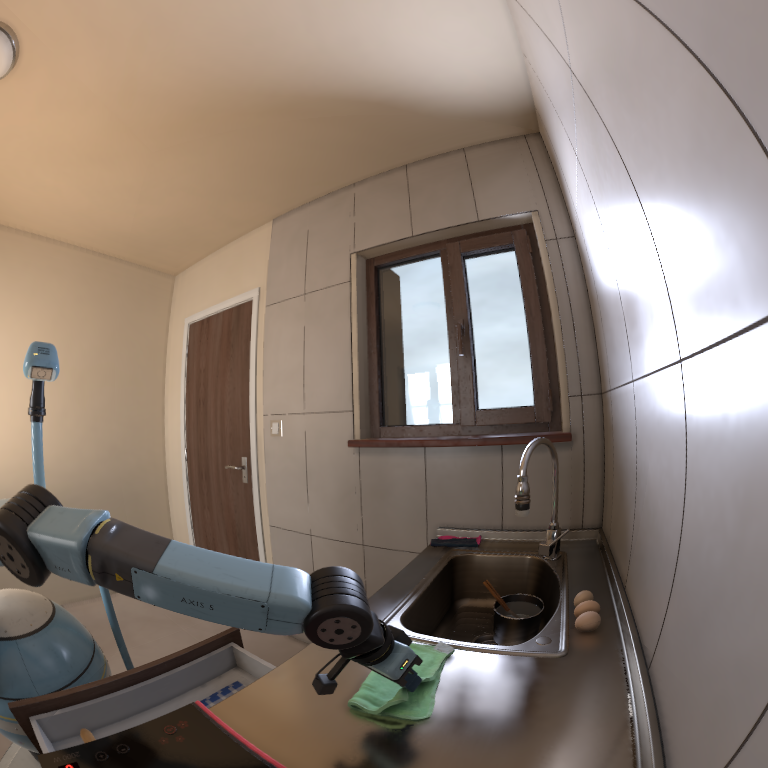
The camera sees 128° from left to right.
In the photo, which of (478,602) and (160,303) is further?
(160,303)

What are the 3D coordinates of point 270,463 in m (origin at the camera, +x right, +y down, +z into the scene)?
(-0.590, 0.414, 1.686)

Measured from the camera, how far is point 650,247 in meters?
0.374

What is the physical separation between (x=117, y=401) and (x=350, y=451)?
184.1 centimetres

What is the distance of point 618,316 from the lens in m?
0.666

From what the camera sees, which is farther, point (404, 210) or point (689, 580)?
point (404, 210)

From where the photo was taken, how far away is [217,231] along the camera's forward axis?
1.905 meters

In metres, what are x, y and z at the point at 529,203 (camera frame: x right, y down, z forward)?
(0.591, -0.733, 1.174)

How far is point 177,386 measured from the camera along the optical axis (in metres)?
2.224

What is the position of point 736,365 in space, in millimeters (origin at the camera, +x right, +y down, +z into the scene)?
(322, -17, 194)

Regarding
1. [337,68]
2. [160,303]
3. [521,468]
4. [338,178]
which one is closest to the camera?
[521,468]

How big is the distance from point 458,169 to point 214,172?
3.927ft

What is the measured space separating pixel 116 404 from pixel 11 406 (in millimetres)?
822

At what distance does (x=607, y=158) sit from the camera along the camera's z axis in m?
0.439

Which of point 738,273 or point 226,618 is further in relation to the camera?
point 226,618

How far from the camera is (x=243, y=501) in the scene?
5.868 ft

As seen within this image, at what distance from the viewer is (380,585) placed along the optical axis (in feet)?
4.397

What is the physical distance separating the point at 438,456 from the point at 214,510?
1.548m

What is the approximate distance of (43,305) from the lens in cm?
142.0

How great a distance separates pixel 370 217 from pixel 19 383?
236.5 centimetres

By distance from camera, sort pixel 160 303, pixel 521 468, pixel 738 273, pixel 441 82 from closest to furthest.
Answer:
pixel 738 273 → pixel 521 468 → pixel 441 82 → pixel 160 303

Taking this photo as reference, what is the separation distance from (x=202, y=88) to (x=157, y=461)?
95.90 inches

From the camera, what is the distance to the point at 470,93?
0.985 metres
